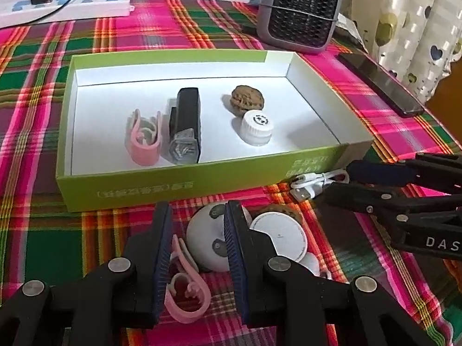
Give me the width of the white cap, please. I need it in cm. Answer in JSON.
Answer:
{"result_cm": 2.6}
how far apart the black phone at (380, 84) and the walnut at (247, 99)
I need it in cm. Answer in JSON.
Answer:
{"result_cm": 26.8}
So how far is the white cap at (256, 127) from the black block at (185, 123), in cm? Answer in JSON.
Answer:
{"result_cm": 6.0}
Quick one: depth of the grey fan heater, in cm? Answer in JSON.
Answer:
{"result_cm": 35.5}
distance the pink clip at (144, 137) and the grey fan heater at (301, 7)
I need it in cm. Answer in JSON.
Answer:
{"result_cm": 30.1}
